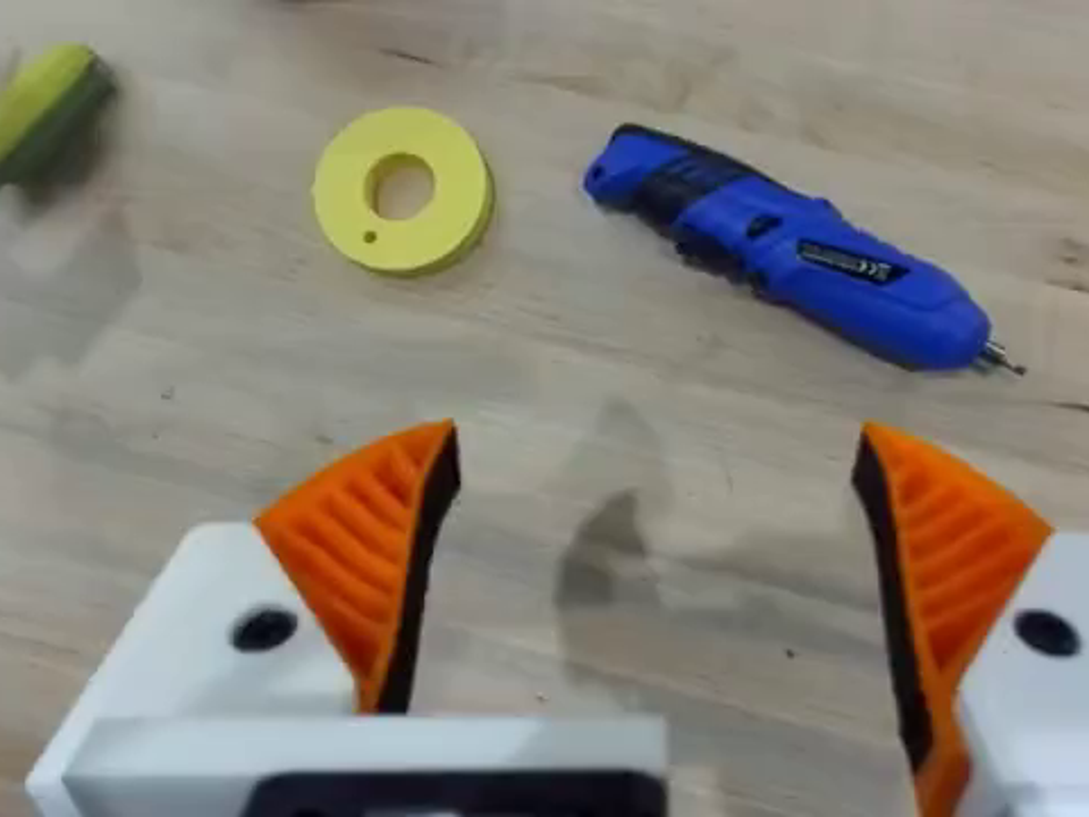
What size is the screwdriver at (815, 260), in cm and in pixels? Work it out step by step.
True size ≈ 22.3 cm
Endpoints: (600, 153), (1002, 354)
Size in pixels = √((1002 − 600)² + (354 − 153)²) = 449 px
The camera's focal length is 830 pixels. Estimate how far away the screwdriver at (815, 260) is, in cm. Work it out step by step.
Distance from the camera = focal length × true size / size in pixels = 830 × 22.3 / 449 = 41.2 cm
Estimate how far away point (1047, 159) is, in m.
0.433
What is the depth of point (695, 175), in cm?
39.9
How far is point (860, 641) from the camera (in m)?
0.396
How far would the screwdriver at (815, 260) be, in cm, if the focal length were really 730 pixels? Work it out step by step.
Distance from the camera = focal length × true size / size in pixels = 730 × 22.3 / 449 = 36.3 cm
